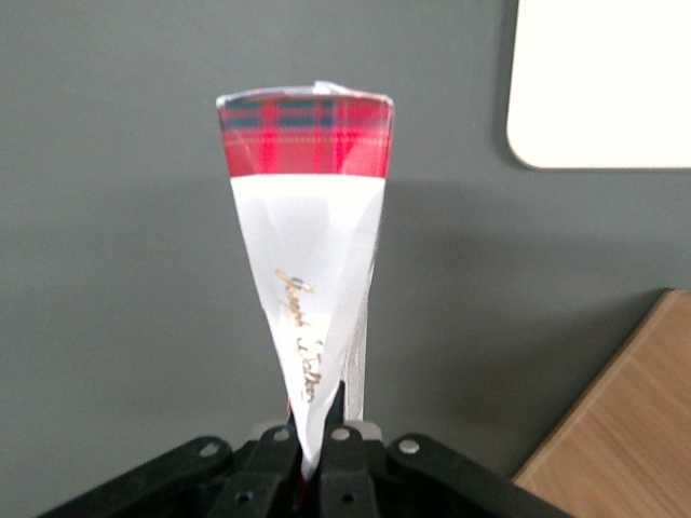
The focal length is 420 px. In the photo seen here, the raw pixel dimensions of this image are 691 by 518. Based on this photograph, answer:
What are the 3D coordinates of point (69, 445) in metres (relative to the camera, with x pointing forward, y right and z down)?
(0.467, -0.313, 0.203)

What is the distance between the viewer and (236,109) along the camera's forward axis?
11.2 cm

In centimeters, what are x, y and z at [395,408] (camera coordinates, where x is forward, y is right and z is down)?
(44.1, 5.0, 15.2)

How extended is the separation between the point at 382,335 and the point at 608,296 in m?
0.218

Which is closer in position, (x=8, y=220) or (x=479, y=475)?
(x=479, y=475)

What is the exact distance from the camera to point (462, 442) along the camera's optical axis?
451mm

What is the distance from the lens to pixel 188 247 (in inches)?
15.53

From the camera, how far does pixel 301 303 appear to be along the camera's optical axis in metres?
0.114

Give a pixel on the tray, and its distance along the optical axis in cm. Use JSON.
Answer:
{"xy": [605, 77], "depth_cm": 33.9}

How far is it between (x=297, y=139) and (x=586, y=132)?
332 millimetres

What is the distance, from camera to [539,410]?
43.6 centimetres

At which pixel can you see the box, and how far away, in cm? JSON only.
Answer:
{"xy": [307, 249], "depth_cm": 11.3}

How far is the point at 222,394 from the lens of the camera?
1.450 feet

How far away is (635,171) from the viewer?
363 millimetres

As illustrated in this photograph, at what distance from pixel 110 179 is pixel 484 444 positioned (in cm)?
45.8

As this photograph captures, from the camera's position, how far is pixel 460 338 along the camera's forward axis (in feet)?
1.361

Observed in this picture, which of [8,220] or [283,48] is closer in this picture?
[283,48]

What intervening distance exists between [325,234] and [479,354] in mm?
350

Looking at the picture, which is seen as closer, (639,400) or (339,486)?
(339,486)
